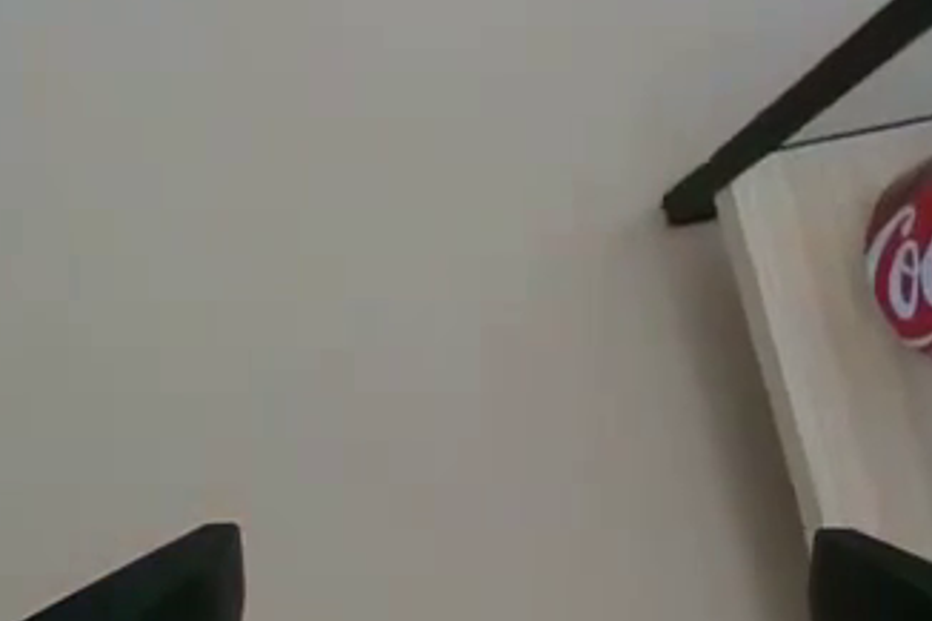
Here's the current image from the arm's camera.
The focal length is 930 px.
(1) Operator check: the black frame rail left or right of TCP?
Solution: right
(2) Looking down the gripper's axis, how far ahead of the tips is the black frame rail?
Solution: ~153mm
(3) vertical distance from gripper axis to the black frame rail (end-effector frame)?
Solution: up: 48mm
